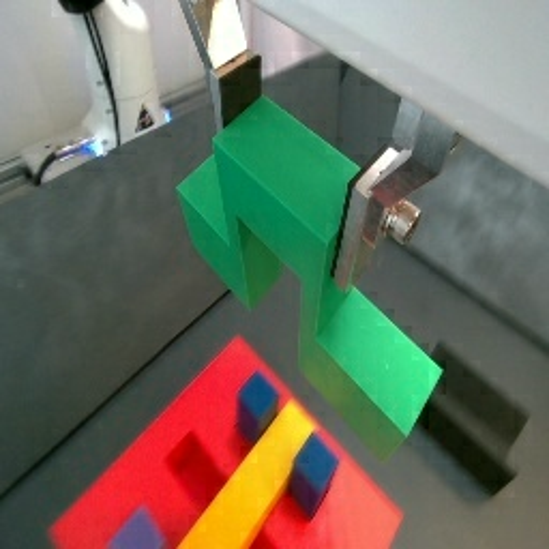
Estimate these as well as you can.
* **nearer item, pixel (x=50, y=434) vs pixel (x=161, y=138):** pixel (x=50, y=434)
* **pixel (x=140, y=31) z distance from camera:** 50 cm
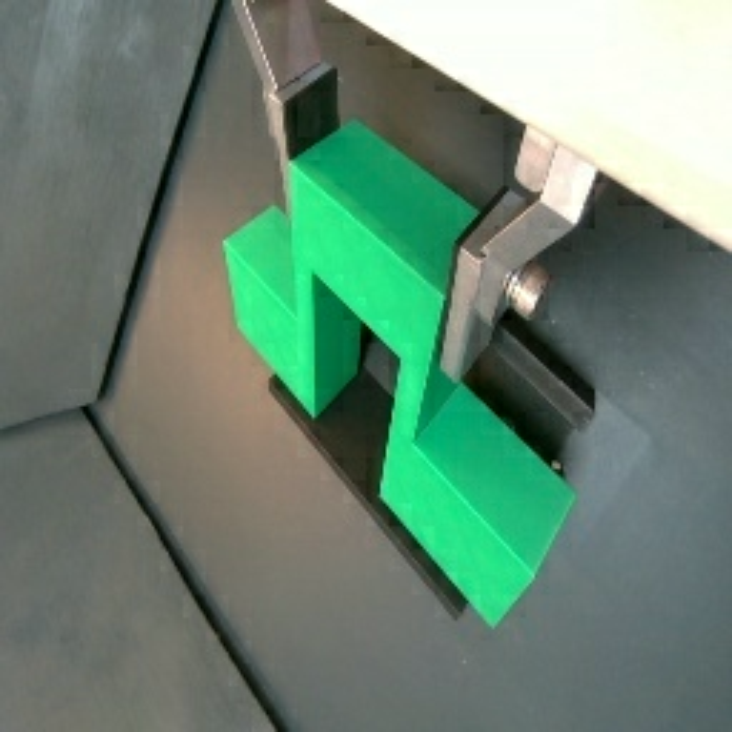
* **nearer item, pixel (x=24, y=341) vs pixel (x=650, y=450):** pixel (x=650, y=450)
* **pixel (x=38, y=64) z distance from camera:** 26 cm
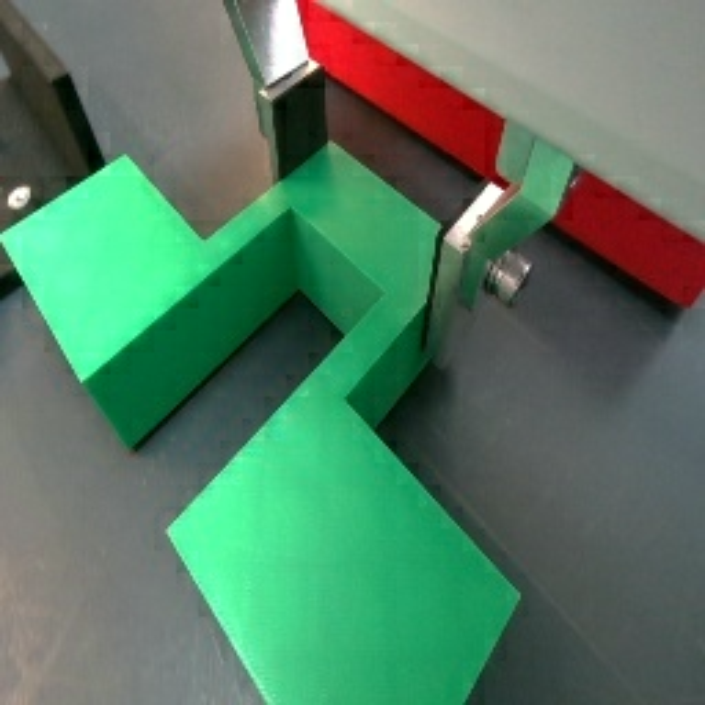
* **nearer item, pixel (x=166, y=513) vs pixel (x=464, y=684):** pixel (x=464, y=684)
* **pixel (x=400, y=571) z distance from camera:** 9 cm
